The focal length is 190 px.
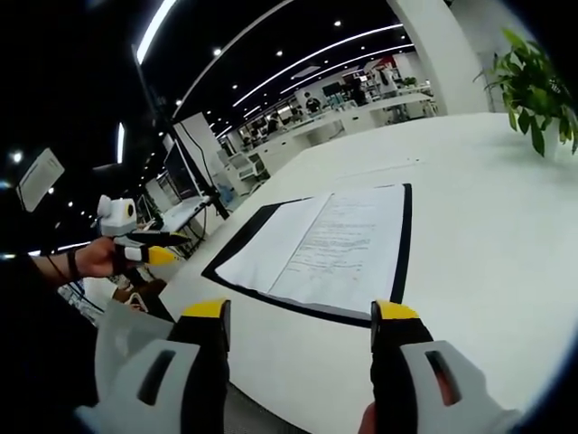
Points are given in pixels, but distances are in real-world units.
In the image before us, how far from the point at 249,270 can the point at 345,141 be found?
853 mm

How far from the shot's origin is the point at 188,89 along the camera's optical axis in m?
2.689

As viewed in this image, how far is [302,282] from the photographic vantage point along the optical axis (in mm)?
279

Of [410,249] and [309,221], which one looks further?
[309,221]

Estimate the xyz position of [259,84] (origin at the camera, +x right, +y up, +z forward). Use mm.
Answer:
(-1045, 3898, 4373)

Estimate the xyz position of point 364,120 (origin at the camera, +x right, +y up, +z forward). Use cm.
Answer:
(83.8, 123.4, 201.3)

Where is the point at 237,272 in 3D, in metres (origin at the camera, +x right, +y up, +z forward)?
(-0.125, -0.111, 0.388)

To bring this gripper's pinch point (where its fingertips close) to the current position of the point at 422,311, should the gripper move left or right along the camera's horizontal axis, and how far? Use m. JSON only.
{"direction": "right", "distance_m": 0.138}

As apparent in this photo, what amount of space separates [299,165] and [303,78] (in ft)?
19.264

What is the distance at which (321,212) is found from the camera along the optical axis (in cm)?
42.9

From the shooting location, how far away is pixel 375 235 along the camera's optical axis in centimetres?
28.8

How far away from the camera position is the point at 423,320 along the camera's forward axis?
0.506ft

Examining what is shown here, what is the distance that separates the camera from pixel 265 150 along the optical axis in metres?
2.876

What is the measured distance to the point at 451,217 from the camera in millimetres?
238

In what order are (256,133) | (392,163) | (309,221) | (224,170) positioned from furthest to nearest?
(256,133) → (224,170) → (392,163) → (309,221)

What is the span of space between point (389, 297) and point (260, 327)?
0.616ft

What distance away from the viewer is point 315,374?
161 millimetres

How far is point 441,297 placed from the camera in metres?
0.162

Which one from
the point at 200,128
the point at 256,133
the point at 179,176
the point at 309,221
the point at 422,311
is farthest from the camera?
the point at 256,133

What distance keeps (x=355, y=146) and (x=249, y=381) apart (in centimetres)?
89.4

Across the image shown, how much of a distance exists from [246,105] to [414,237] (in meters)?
6.256

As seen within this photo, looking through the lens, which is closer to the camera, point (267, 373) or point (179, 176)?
point (267, 373)

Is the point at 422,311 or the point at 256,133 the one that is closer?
the point at 422,311

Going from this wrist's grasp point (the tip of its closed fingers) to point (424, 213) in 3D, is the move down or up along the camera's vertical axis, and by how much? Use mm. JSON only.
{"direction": "up", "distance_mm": 74}

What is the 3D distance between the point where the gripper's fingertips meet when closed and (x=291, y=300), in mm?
147

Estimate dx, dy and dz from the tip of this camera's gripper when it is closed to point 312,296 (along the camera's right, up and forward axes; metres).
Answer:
(0.018, -0.041, 0.123)

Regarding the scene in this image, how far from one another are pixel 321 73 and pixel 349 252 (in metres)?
6.692
